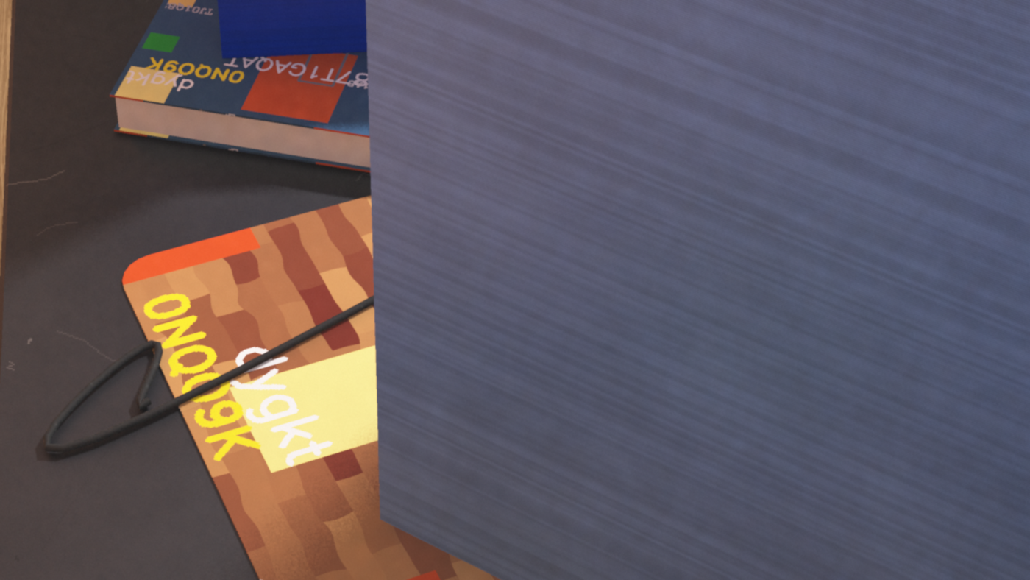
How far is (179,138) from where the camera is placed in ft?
3.05

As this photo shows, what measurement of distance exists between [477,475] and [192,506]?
11.3 cm

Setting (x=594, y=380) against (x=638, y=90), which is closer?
(x=638, y=90)

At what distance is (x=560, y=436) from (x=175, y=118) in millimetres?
295

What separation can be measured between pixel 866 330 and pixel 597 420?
0.11 metres

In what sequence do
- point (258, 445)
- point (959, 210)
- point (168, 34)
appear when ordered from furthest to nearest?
point (168, 34) → point (258, 445) → point (959, 210)

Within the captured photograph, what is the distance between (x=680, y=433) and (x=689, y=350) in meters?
0.03

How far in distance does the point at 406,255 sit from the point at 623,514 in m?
0.11

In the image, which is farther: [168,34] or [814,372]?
[168,34]

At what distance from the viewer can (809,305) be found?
0.61m

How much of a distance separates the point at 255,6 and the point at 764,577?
36.1 cm

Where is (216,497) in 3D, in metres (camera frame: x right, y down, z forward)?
(-0.104, 0.073, 0.788)

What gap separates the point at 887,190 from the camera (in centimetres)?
56.9

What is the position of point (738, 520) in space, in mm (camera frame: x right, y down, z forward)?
(67, 69, 676)

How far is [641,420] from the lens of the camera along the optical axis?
0.67 m

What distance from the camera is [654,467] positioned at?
0.68 m

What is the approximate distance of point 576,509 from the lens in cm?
71.7

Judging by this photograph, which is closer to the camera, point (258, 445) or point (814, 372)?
point (814, 372)

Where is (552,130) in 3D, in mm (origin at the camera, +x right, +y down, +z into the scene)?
(10, -44, 622)

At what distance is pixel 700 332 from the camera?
0.64 m

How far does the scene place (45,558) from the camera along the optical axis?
0.77m

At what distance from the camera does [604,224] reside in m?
0.63

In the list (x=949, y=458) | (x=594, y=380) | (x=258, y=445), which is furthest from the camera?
(x=258, y=445)
